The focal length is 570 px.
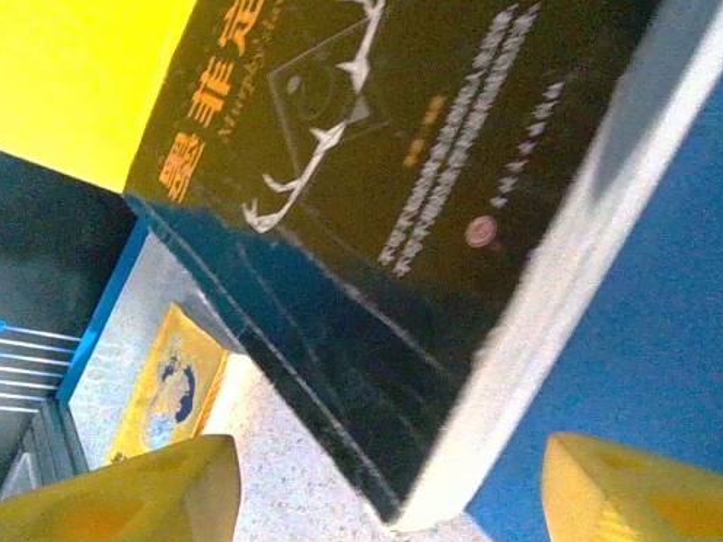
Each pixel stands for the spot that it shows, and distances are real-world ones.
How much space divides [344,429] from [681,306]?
7.5cm

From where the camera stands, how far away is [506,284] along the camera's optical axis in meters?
0.107

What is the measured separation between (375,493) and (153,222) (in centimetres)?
15.6

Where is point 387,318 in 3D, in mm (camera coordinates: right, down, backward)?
(6, 10, -127)

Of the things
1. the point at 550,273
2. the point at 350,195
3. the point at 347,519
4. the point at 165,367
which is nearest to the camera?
the point at 550,273

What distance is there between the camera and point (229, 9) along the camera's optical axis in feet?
0.715

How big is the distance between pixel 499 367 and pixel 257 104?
125mm

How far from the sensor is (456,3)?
0.131m

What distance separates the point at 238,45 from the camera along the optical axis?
0.679 ft

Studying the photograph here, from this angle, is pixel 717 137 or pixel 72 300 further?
pixel 72 300

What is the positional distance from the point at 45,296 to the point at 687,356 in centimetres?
74.3

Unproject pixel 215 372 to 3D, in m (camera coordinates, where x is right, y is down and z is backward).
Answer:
(-0.113, 0.078, -0.447)

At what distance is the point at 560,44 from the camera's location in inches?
4.26

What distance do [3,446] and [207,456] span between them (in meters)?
0.830

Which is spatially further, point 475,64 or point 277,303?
point 277,303

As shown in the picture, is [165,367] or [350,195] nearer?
[350,195]

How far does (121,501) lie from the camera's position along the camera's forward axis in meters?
0.072

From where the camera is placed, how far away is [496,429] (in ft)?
0.397

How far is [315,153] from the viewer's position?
0.525 feet

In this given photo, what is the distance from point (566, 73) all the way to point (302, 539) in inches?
13.38

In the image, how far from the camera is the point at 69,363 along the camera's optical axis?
755mm

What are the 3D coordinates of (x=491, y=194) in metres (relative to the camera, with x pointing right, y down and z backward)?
(0.026, -0.015, -0.114)

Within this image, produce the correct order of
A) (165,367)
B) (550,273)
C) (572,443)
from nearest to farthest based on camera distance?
(572,443)
(550,273)
(165,367)
